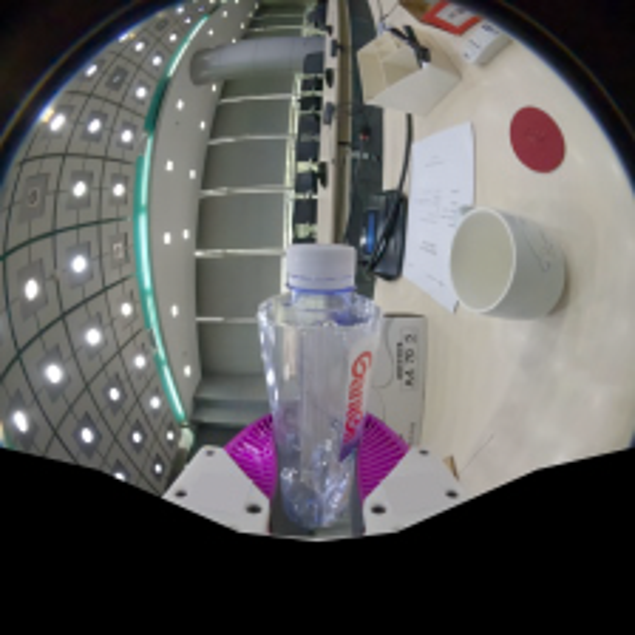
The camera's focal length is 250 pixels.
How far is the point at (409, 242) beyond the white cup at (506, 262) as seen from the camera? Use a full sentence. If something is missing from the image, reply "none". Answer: The depth of the point at (409, 242) minus the depth of the white cup at (506, 262) comes out to 29 cm.
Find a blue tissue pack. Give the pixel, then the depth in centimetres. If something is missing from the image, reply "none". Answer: none
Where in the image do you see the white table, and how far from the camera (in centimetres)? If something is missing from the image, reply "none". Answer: (517, 381), 19 cm
